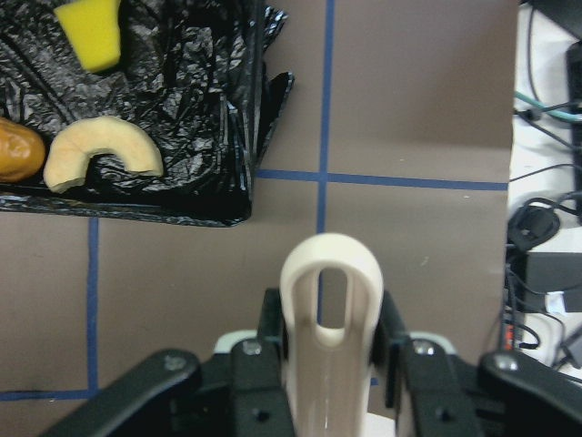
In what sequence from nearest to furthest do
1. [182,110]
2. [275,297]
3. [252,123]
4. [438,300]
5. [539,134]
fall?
[275,297] < [252,123] < [182,110] < [438,300] < [539,134]

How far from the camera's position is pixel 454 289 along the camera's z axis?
0.489m

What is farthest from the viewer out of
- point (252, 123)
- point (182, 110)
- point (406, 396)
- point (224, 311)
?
point (224, 311)

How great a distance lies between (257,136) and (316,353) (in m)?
0.287

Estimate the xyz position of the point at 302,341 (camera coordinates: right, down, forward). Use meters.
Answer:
(0.003, 0.044, 0.147)

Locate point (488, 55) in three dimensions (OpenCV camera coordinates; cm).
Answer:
(22.6, -18.9, 48.9)

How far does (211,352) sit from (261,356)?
365 millimetres

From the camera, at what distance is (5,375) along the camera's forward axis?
407 mm

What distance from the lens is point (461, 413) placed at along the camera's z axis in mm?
81

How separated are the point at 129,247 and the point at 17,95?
17.8 cm

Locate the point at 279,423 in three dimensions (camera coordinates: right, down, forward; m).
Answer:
(-0.003, 0.039, 0.079)

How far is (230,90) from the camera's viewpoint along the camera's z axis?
1.293 feet

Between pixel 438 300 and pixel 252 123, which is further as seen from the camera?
pixel 438 300

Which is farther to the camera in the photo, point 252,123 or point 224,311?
point 224,311

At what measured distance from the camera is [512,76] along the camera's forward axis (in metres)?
0.495

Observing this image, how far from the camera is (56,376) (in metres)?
0.416

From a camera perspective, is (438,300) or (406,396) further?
(438,300)

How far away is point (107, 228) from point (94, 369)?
143mm

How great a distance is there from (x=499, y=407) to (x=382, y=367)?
35 mm

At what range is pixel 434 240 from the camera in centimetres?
48.3

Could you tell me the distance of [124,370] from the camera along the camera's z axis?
0.428 meters

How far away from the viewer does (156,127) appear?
16.17 inches

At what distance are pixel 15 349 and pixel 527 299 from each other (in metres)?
0.707
